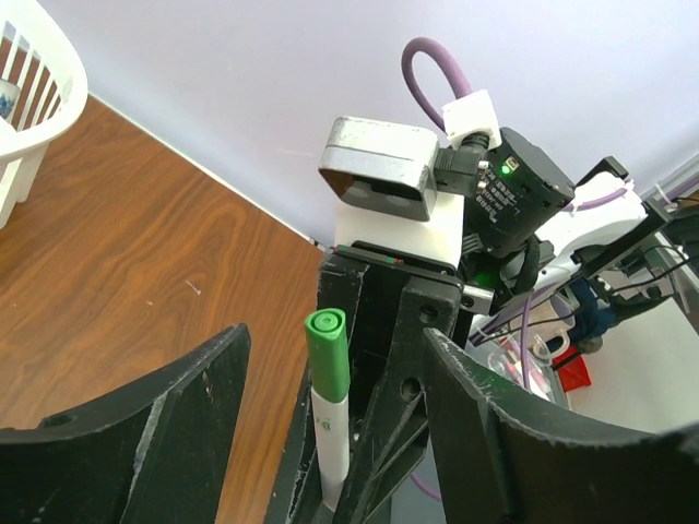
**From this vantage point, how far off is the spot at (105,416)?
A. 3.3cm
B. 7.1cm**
B.

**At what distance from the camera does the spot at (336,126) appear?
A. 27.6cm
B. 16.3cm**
B.

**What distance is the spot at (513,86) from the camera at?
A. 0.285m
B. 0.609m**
B.

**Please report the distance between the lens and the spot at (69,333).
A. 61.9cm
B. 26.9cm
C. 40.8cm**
C.

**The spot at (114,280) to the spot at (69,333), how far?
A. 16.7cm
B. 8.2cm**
B.

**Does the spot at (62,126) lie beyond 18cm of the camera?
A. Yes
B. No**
A.

